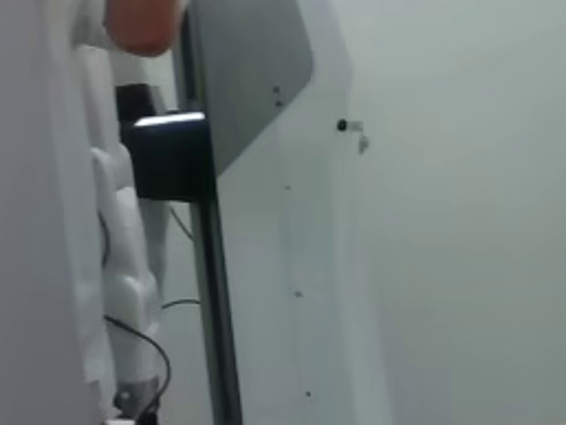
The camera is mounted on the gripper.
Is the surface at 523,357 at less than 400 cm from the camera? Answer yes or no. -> yes
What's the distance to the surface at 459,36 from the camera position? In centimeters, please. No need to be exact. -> 254 cm
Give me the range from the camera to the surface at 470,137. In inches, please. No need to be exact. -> 102 in
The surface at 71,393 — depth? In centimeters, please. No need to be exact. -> 113 cm
